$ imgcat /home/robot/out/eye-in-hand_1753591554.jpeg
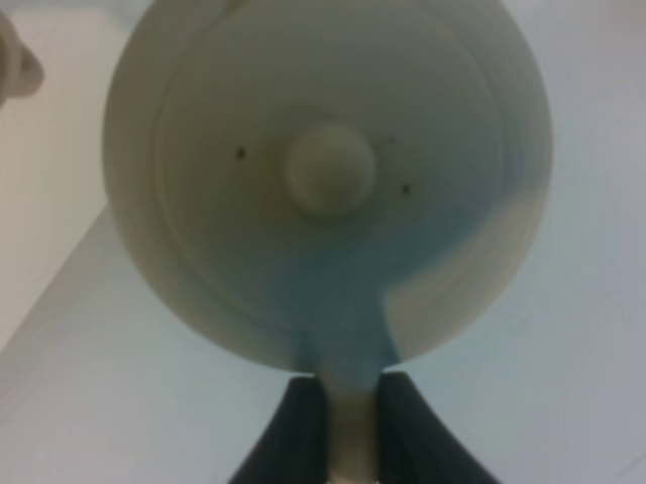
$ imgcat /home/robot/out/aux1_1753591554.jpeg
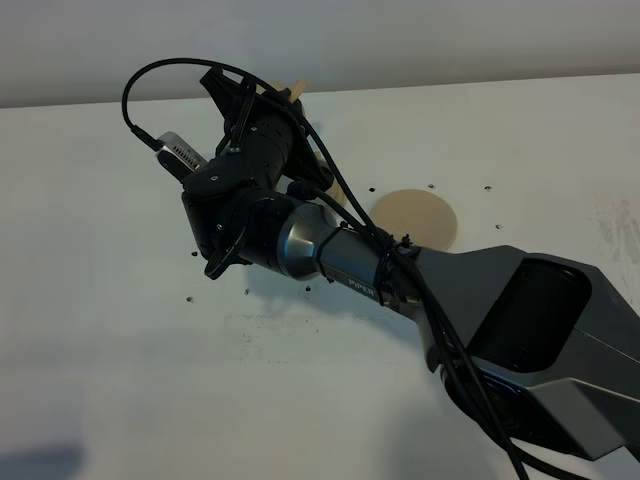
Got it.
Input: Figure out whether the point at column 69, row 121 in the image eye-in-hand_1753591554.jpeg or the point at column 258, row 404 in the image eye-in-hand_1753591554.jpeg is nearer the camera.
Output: The point at column 69, row 121 in the image eye-in-hand_1753591554.jpeg.
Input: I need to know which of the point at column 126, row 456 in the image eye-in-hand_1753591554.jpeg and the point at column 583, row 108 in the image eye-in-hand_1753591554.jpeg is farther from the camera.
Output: The point at column 126, row 456 in the image eye-in-hand_1753591554.jpeg.
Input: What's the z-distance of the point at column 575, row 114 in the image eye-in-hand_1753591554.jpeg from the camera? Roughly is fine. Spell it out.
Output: Thirty centimetres.
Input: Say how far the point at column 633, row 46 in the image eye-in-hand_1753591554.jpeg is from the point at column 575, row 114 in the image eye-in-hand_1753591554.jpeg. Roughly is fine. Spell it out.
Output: Four centimetres.
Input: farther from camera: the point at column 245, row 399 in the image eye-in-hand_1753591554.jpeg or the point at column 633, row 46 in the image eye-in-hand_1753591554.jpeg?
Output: The point at column 245, row 399 in the image eye-in-hand_1753591554.jpeg.
